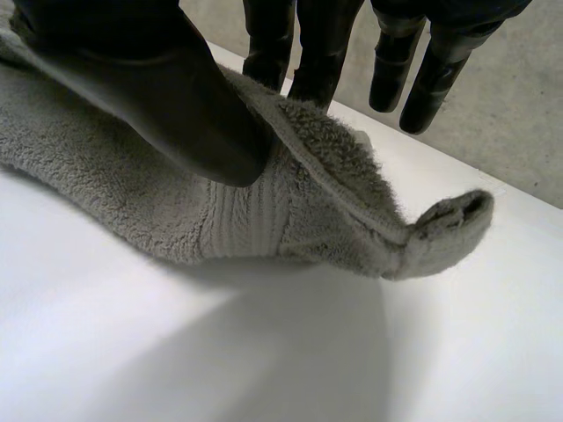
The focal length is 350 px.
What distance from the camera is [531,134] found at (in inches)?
20.67

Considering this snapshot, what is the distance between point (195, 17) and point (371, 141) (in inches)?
25.06

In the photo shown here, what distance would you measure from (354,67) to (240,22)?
12.64 inches

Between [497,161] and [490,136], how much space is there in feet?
0.137

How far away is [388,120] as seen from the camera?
25.69 inches

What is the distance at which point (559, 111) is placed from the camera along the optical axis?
19.63 inches

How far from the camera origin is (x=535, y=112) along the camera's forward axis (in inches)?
20.32

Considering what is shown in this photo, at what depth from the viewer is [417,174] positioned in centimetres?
48.7

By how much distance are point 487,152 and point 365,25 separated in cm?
31.5

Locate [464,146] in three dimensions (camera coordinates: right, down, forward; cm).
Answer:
(31.5, -10.5, 58.6)

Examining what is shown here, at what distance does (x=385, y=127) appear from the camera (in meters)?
0.639

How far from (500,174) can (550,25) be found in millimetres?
218

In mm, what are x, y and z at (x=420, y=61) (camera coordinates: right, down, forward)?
(246, -255, 599)

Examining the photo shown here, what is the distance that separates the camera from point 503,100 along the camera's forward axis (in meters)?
0.537

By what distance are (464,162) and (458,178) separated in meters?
0.091

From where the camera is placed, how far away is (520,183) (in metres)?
0.548

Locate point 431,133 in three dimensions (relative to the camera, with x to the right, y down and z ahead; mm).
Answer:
(272, -133, 613)

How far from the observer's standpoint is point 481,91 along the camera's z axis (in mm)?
552
